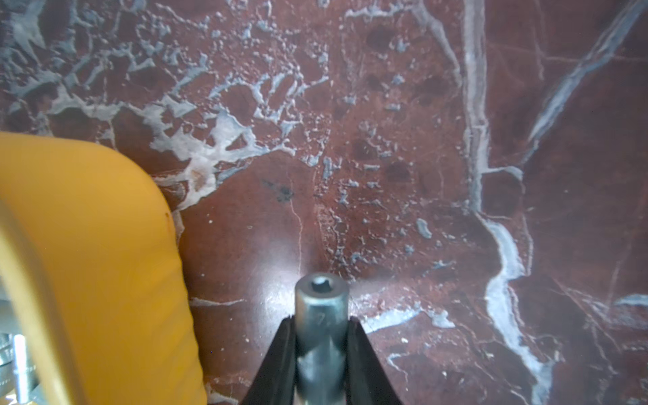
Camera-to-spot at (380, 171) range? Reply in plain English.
Roughly 0.105 m from the viewpoint.
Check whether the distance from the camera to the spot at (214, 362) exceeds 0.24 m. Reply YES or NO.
NO
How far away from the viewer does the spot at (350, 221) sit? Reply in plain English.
Around 0.110 m.
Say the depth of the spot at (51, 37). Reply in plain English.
It's 0.106 m away.
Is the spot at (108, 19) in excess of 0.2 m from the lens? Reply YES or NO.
NO
